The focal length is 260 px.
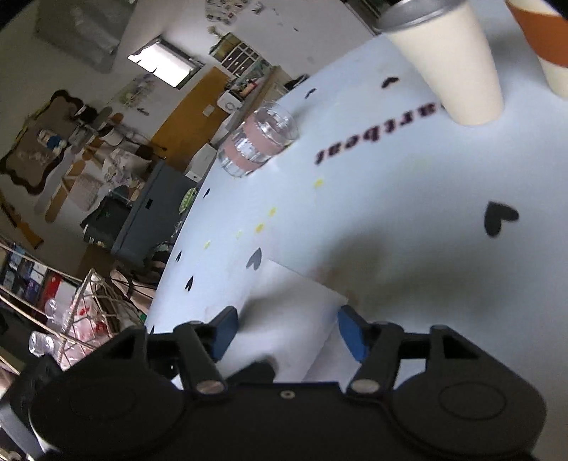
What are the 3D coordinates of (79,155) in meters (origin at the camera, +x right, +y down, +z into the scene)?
(-1.732, -0.742, 1.558)

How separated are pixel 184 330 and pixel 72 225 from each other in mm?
2152

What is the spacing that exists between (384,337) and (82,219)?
7.254ft

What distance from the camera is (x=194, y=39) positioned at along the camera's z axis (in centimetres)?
223.3

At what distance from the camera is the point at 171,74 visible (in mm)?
2277

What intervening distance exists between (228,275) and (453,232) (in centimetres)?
27.2

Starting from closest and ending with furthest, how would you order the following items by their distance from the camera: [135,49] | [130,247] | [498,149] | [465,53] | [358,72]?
1. [465,53]
2. [498,149]
3. [358,72]
4. [130,247]
5. [135,49]

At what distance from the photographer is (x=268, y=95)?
229.9cm

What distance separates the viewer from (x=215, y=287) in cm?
35.1

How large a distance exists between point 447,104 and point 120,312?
71.4 centimetres

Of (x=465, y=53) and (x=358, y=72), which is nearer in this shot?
(x=465, y=53)

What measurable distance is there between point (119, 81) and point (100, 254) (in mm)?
1718

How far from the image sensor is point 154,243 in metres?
1.588

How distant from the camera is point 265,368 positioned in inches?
5.40

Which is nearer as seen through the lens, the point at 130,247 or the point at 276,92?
the point at 130,247

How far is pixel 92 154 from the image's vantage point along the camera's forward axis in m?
1.635

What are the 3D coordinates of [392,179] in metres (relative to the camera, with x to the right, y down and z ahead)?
(0.087, -0.056, 0.206)

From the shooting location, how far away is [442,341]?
7.3cm

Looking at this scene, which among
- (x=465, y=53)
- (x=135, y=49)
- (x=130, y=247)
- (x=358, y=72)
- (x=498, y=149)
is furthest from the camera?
(x=135, y=49)

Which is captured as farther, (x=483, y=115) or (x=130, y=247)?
(x=130, y=247)

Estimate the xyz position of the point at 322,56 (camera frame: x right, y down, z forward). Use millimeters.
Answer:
(343, -2025, 2269)

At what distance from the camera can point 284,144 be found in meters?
0.383
